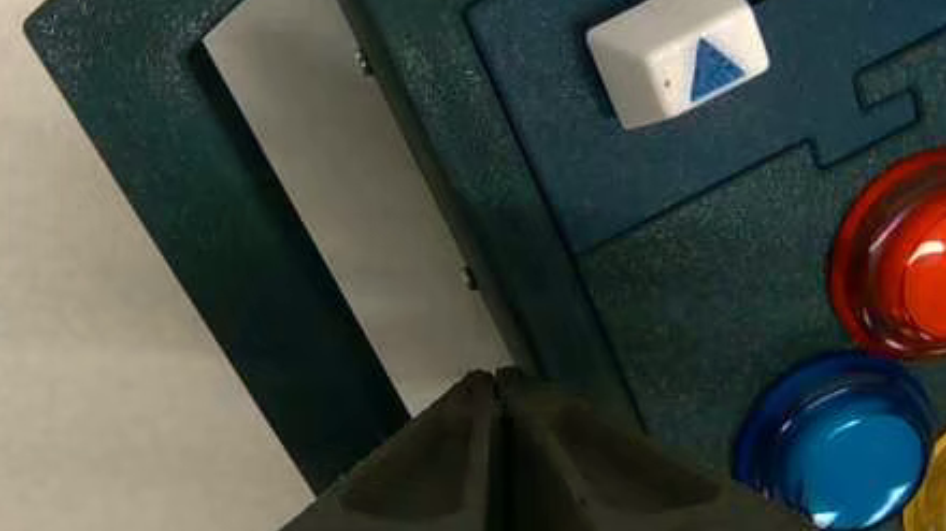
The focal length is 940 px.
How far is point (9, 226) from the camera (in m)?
0.199
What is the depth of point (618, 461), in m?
0.100
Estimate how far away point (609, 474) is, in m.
0.097
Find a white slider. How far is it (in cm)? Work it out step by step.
Location: (676, 46)
Edges: (602, 87), (754, 11)
Span in pixels = √((754 − 602)² + (87 − 11)²) = 170 px
Physical span ≈ 1.9 cm
Depth = focal length × physical span ÷ span in pixels = 940 × 1.9 ÷ 170 = 10.5 cm
